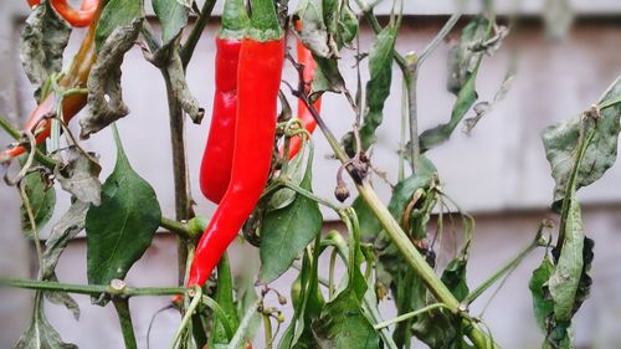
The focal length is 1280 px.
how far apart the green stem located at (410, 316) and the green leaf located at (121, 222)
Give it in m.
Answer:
Approximately 0.123 metres.
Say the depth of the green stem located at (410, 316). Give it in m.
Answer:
I'd estimate 0.521 metres.
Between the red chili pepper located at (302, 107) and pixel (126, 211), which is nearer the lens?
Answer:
Pretty sure it's pixel (126, 211).
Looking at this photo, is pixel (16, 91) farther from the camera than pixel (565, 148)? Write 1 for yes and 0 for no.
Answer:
1
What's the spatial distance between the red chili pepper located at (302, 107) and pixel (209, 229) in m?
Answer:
0.090 metres or so.
